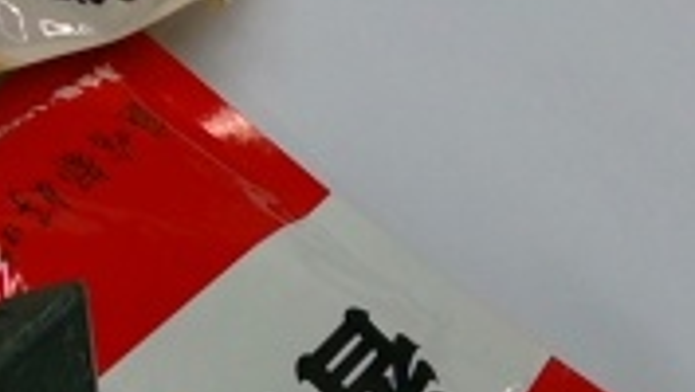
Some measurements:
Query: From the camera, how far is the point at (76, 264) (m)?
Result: approximately 0.140 m
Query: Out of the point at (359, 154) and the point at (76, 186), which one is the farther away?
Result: the point at (359, 154)
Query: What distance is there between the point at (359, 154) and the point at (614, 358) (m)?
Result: approximately 0.074 m
